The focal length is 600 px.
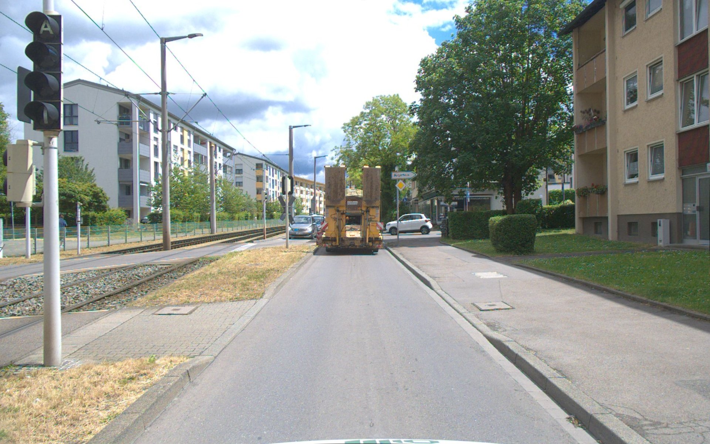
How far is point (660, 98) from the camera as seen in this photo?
20.8m

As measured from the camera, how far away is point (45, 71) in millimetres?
5715

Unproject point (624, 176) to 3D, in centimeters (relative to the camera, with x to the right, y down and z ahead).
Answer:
(1042, -158, 2364)

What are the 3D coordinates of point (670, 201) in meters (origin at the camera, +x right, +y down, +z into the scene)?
(10.48, -0.55, 20.18)

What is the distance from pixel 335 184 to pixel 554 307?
50.8 ft

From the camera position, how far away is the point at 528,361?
6175 mm

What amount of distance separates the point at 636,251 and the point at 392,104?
1611 inches

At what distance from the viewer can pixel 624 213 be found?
2381 cm

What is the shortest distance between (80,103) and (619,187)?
58.3m

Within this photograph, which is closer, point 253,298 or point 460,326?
point 460,326

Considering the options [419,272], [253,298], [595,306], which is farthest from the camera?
[419,272]

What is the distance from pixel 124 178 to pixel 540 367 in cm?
6503

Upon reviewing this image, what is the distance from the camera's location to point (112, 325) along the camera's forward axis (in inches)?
326

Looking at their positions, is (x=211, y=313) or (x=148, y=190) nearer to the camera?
(x=211, y=313)

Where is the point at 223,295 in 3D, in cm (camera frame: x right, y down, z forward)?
(-254, 135, 1103)

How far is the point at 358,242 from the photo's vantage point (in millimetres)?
24499

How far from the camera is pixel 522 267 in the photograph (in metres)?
15.5

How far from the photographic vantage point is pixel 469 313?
31.1ft

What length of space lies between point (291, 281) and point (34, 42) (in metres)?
9.23

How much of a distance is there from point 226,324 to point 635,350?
17.3 ft

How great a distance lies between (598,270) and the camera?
12.8m

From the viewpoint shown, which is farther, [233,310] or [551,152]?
[551,152]

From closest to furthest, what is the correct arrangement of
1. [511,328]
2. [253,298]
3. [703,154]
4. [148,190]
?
1. [511,328]
2. [253,298]
3. [703,154]
4. [148,190]
